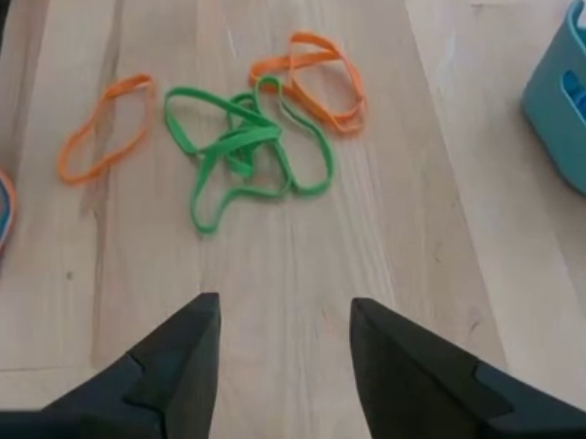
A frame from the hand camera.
Would you say pixel (129, 110) sits under 15 cm away from the camera? Write 1 for yes and 0 for no. 0
For this image, is pixel (389, 191) less than 10 cm away from the camera? Write 1 for yes and 0 for no. 0
whether pixel (203, 272) is farther from the viewer than pixel (573, 86)
Write 1 for yes and 0 for no. 0
What distance separates pixel (573, 86) from pixel (129, 110)? Use centimeters. Number only. 23.4
Find the distance between pixel (299, 186) and the camera. Use centimeters. Number only. 25.4
